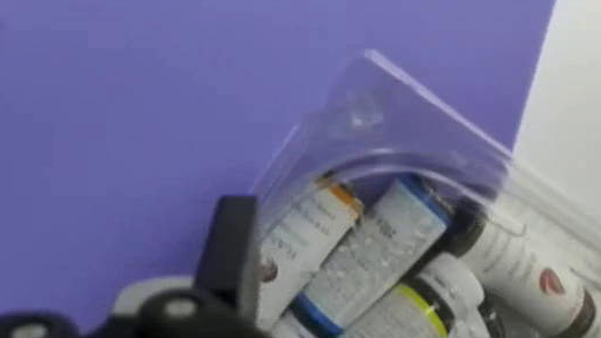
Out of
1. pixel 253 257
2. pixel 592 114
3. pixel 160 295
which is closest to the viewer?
pixel 160 295

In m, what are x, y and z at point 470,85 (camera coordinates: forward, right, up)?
(0.306, 0.062, 0.031)

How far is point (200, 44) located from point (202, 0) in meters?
0.014

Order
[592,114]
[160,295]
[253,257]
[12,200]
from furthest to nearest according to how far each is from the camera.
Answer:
[592,114] → [12,200] → [253,257] → [160,295]

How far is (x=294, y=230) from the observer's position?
0.922 ft

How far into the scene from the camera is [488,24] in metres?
0.303

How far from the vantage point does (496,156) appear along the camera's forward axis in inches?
12.34

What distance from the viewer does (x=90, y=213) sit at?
28.6 centimetres

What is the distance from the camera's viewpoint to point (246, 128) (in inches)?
11.48

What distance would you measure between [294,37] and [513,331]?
0.130m

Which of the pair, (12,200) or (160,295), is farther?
(12,200)

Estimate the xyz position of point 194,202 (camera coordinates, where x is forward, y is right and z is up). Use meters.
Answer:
(0.293, -0.036, -0.011)

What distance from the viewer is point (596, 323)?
307mm

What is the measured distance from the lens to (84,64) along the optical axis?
0.905ft

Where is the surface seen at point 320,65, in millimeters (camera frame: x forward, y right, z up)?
(293, 7, 36)

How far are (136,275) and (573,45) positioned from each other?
180mm

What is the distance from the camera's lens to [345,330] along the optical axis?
27.7 centimetres

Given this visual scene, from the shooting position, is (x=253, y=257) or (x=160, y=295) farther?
(x=253, y=257)

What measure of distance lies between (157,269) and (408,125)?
10.2 cm

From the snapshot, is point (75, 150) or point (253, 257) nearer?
point (253, 257)

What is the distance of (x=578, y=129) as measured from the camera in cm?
32.0

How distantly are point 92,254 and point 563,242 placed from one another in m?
0.177

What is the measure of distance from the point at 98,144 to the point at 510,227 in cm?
14.3
